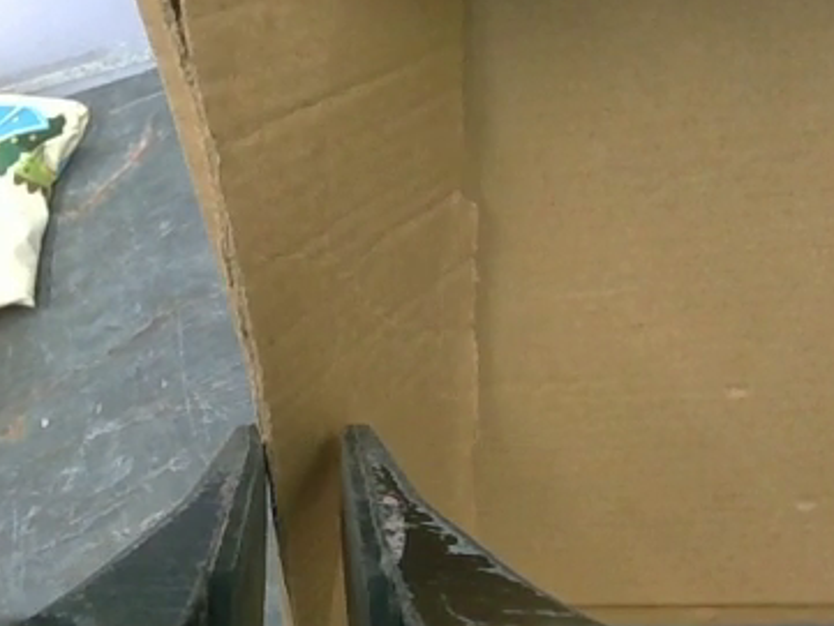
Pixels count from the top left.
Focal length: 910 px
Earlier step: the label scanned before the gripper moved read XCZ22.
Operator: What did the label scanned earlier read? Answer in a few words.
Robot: It read XCZ22
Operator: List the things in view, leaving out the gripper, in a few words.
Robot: Cardboard box, patterned cloth-like item, grey surface
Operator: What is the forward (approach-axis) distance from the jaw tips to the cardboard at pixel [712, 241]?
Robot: Roughly 4.7 centimetres.
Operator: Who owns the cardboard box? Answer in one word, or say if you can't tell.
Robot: Unknown
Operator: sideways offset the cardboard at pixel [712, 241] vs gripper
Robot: 8.3 centimetres right.
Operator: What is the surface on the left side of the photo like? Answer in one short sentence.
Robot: It is a dark grey surface with scratches and scuff marks.
